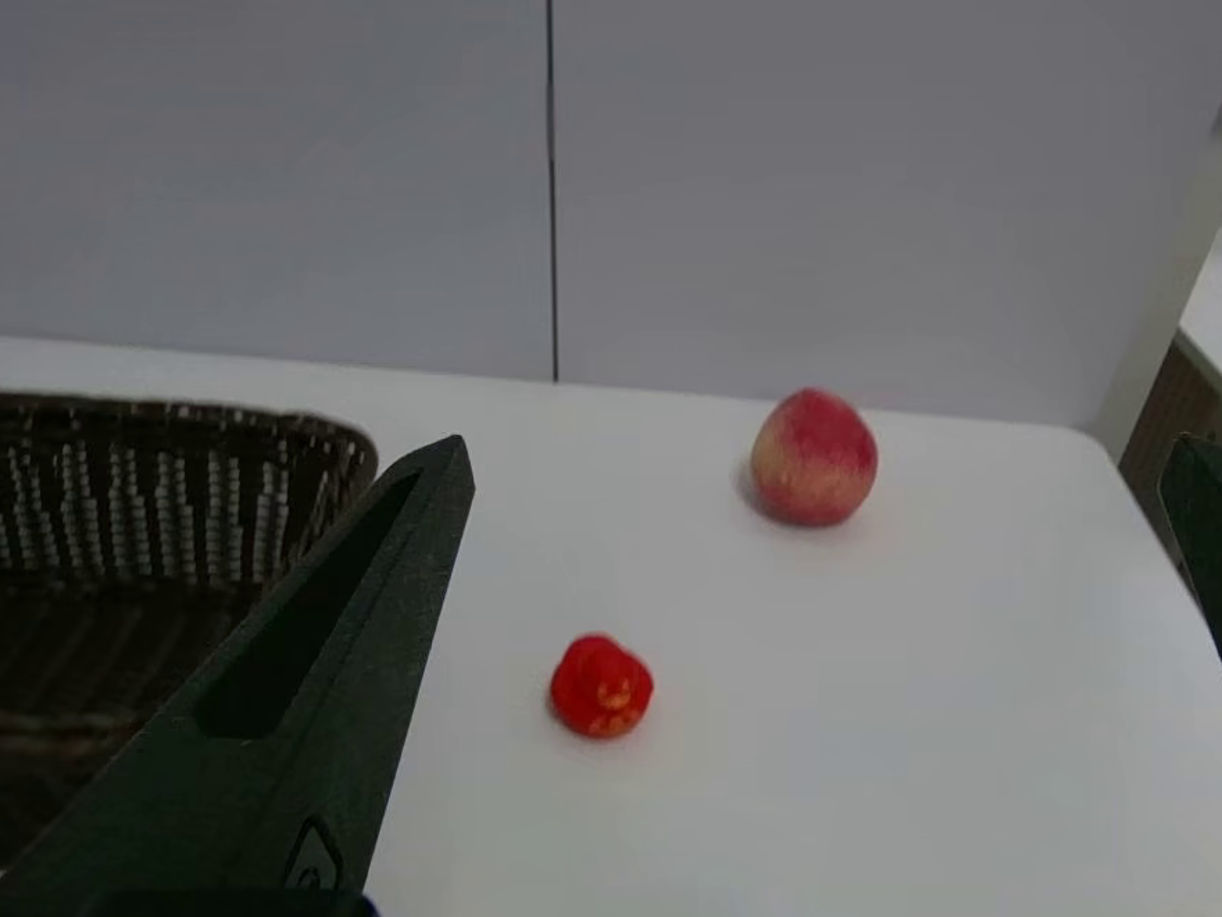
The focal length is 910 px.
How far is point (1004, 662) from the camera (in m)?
0.483
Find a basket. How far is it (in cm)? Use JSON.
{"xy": [71, 527], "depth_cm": 43.1}
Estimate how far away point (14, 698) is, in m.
0.385
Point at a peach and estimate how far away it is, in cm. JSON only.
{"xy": [813, 464], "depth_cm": 50.4}
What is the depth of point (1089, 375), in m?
0.657
